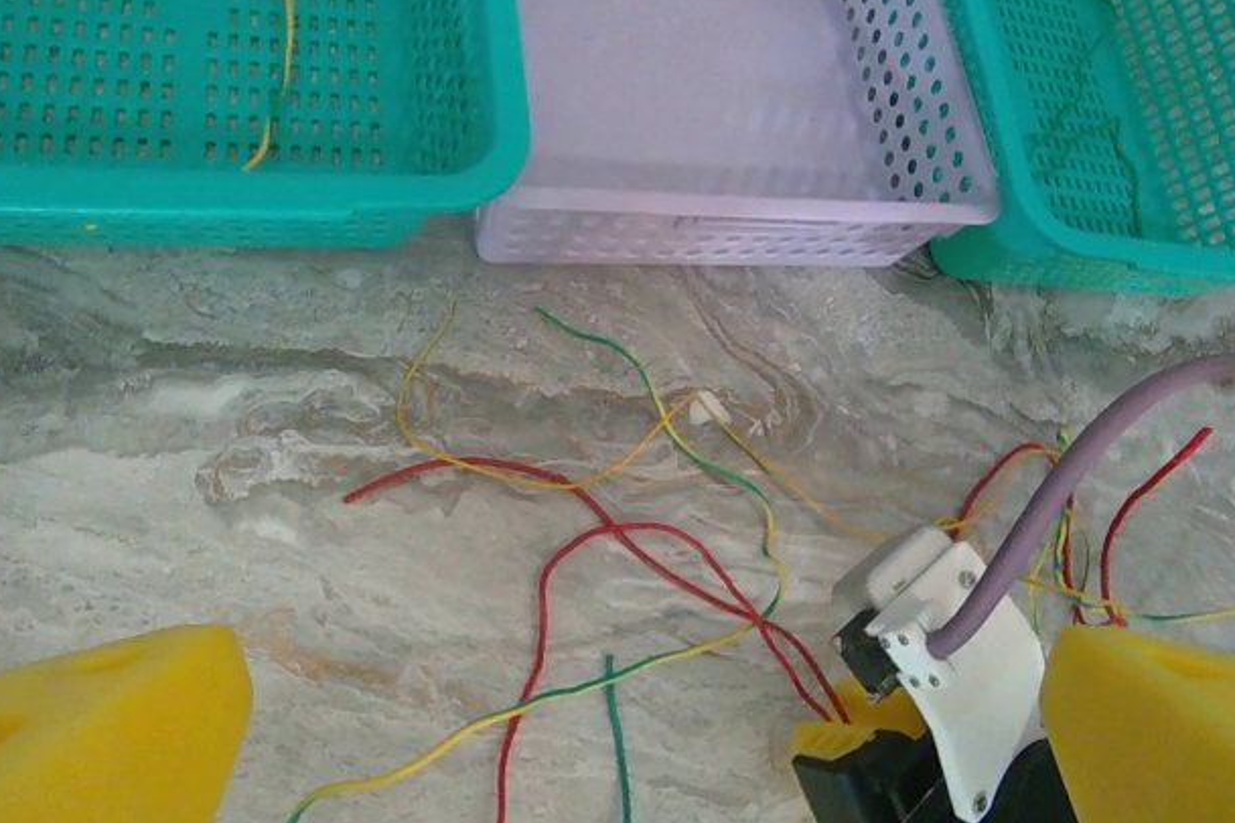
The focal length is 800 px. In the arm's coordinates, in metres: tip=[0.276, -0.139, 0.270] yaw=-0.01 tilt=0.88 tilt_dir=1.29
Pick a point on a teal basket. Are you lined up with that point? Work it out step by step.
Teal basket: pixel (128, 7)
Going straight down, the gripper lands at: (450, 688)
Gap right in the image ~ -0.177 m
Gap up in the image ~ 0.294 m
Image right, in the arm's axes = (cos(yaw), sin(yaw)) = (cos(-0.01), sin(-0.01)) = (1.000, -0.010)
Image up, in the arm's axes = (-sin(yaw), cos(yaw)) = (0.010, 1.000)
Move = gap right * image right + gap up * image up = -0.177 * (1.000, -0.010) + 0.294 * (0.010, 1.000) = (-0.174, 0.296) m
Target = tip + move = (0.276, -0.139) + (-0.174, 0.296) = (0.102, 0.157) m
Length of the move = sqrt((-0.174)**2 + 0.296**2) = 0.343 m
Lined up (within 0.02 m)? 0.343 >= 0.02, so no
